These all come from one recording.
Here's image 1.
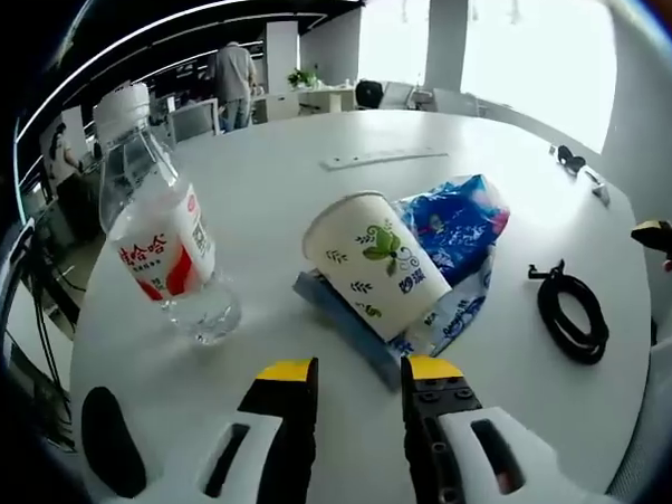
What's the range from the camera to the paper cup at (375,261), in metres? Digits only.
0.126

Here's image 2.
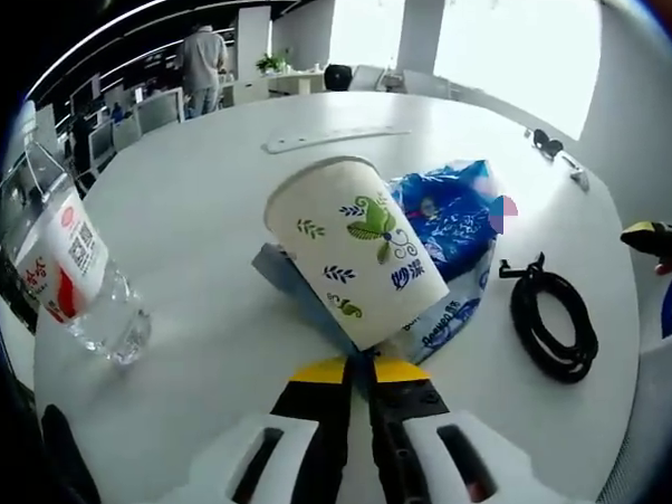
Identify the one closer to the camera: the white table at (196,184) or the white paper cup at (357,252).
white paper cup

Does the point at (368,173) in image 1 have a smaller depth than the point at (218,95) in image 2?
Yes.

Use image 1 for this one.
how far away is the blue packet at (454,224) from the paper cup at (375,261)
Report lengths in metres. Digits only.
0.125

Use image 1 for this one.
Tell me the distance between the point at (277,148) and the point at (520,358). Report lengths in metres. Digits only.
0.564

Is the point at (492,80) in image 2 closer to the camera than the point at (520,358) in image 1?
No.

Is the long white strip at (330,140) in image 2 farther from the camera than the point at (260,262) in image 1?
Yes.

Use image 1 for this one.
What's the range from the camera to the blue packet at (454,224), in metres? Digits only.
0.205

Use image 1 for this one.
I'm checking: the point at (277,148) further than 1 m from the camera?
No.

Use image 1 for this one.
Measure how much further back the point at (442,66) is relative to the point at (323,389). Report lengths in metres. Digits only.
1.889

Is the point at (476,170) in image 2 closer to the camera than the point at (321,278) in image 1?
No.

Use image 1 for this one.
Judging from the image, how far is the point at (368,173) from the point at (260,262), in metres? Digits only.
0.235

